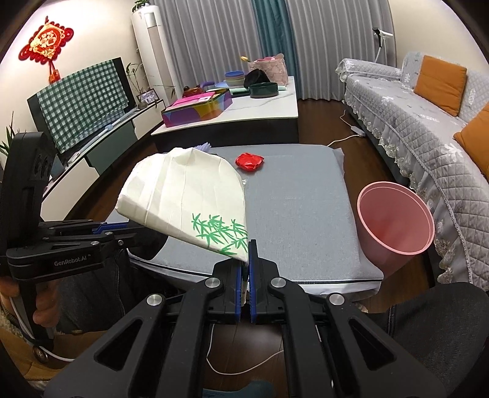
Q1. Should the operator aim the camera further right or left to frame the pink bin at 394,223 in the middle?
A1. Right.

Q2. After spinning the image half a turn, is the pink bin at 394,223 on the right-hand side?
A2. No.

